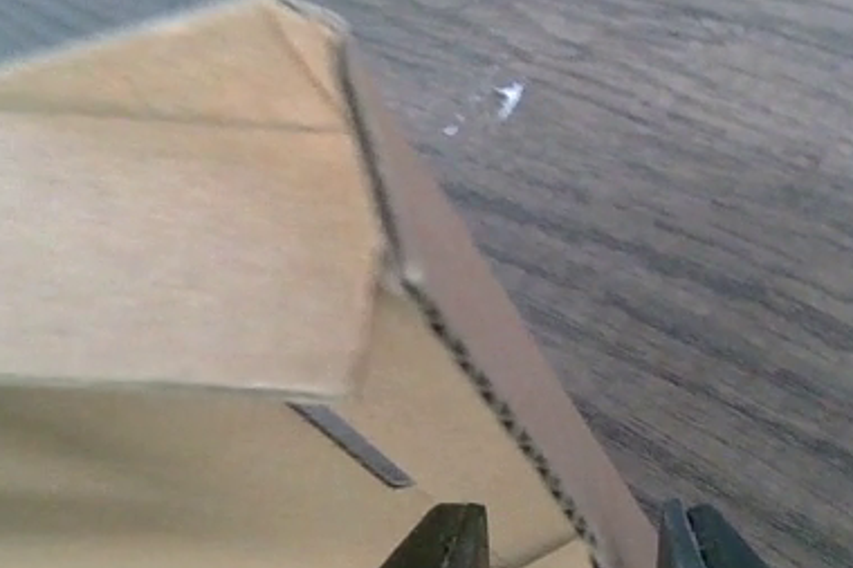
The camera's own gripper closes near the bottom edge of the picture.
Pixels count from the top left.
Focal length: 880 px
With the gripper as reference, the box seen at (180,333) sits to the left.
